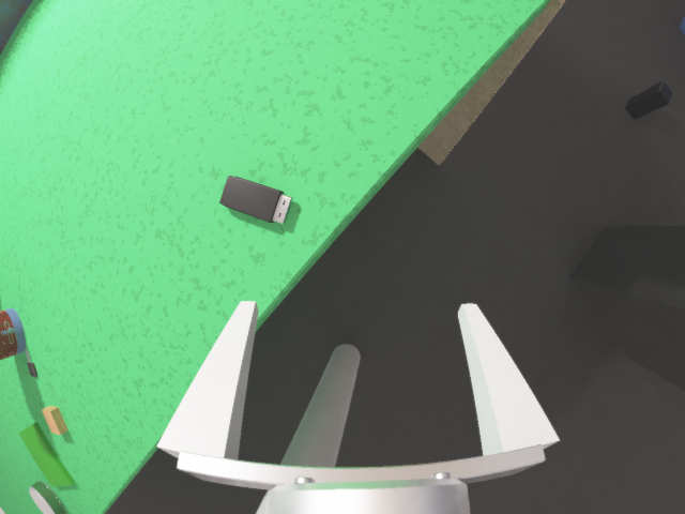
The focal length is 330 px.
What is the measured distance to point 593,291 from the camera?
0.796m

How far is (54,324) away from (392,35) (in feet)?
1.428

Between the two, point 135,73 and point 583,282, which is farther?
point 583,282

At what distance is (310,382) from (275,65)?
1.013m

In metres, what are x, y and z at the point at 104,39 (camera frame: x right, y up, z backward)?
(-0.256, 0.234, -0.229)

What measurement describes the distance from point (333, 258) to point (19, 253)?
2.721 feet

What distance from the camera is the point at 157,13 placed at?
219 millimetres

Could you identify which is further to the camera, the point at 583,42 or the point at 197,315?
the point at 583,42

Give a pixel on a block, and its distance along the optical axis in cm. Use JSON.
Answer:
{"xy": [55, 420], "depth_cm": 26.3}

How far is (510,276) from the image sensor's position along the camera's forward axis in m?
0.936

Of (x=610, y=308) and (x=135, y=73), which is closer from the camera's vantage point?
(x=135, y=73)

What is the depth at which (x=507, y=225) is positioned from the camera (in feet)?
3.038

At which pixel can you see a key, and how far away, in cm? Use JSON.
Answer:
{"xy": [31, 365], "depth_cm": 27.4}

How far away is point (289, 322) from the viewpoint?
1.041 m

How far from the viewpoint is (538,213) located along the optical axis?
90.8 centimetres

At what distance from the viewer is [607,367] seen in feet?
2.951

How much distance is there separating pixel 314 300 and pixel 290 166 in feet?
2.746

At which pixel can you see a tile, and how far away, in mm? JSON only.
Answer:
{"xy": [45, 456], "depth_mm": 288}

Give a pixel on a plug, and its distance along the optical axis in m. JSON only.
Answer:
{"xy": [256, 199], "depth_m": 0.208}

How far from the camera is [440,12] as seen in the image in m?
0.189

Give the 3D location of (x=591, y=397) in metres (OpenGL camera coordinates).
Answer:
(0.951, -0.538, -0.915)
